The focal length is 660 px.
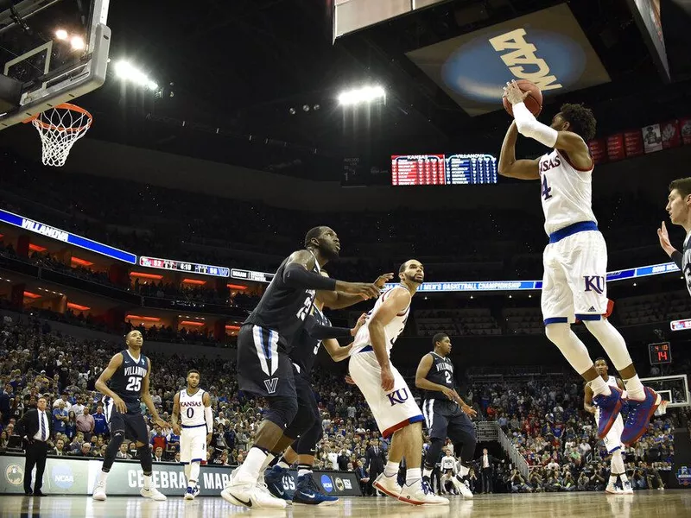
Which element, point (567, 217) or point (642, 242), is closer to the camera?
point (567, 217)

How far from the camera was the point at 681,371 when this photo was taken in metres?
29.3

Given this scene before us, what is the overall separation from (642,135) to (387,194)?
1402 cm

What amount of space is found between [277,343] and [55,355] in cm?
1932

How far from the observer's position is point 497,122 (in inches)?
597

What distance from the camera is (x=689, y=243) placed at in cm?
433

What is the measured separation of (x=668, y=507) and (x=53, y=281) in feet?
89.1

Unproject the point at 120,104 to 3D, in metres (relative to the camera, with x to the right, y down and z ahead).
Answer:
(-10.23, -7.05, 30.08)

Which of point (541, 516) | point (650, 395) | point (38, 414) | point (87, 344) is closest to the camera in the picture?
point (541, 516)

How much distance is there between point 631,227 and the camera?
3300 centimetres

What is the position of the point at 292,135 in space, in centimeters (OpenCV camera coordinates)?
(-282, -658, 3516)

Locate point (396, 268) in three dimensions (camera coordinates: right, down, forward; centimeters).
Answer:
(260, 51, 3406)

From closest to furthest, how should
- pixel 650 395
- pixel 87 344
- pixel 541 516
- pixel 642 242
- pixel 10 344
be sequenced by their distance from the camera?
pixel 541 516, pixel 650 395, pixel 10 344, pixel 87 344, pixel 642 242

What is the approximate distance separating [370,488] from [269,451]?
44.7 feet

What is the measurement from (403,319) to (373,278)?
90.4 feet

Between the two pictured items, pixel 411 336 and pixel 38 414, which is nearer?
pixel 38 414

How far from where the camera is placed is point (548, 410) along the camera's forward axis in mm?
27656

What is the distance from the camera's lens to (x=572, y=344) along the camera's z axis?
17.2 ft

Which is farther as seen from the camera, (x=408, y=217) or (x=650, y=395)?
(x=408, y=217)

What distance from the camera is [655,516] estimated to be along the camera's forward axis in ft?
10.5

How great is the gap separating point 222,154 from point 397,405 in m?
31.5

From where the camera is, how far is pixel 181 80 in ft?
94.7

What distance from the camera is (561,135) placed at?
17.2ft
